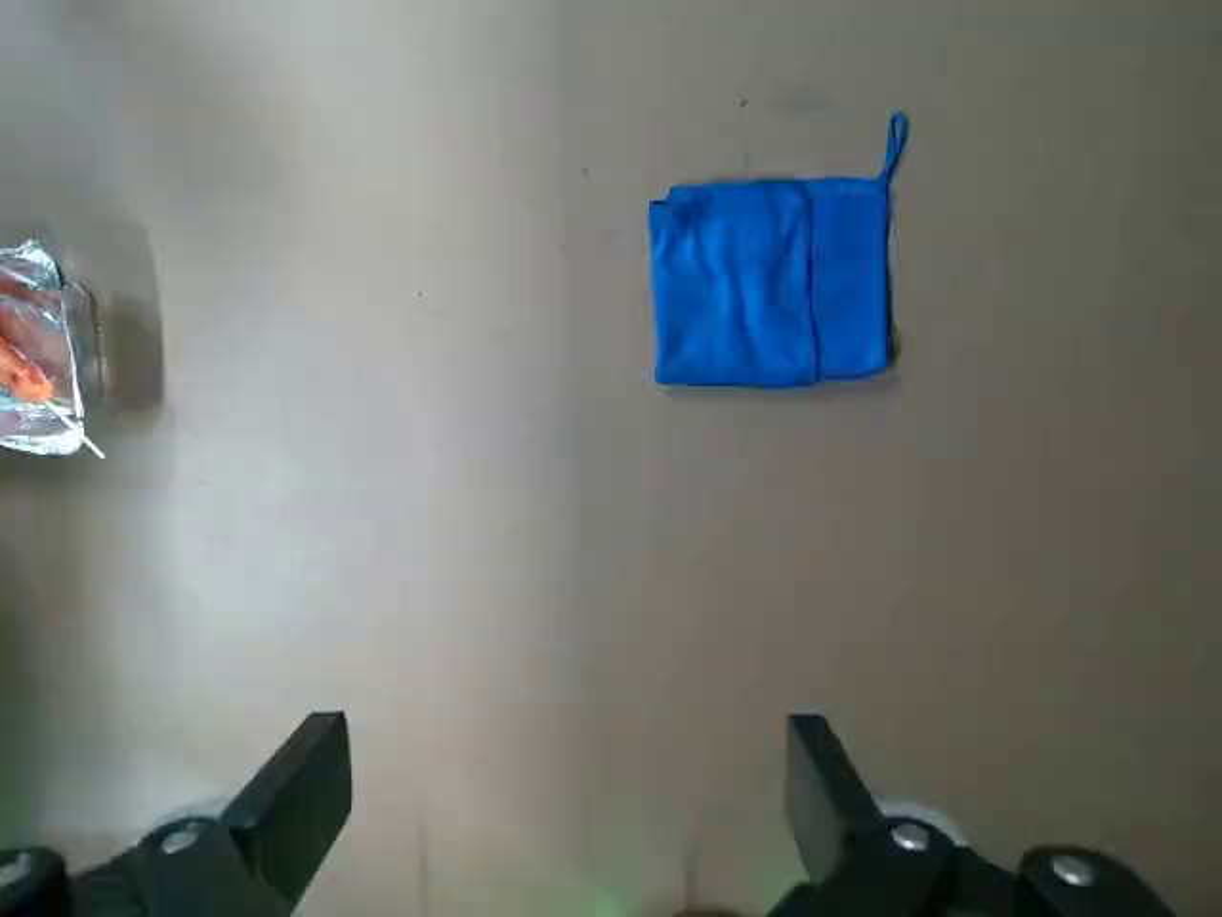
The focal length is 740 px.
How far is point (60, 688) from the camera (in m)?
0.65
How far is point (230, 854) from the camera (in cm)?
9.3
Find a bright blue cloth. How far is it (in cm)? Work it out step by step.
Position in the image: (770, 268)
Edges: (653, 257), (886, 248)
Apparent size = √((886 - 653)² + (257 - 248)²) = 233 px
True size ≈ 16.9 cm
Depth = focal length · true size / apparent size = 740 · 16.9 / 233 = 53.7 cm
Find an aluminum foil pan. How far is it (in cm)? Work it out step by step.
Position in the image: (48, 325)
Edges: (48, 253), (48, 453)
Apparent size = 453 - 253 = 200 px
True size ≈ 15.3 cm
Depth = focal length · true size / apparent size = 740 · 15.3 / 200 = 56.6 cm
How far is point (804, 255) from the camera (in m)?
0.53
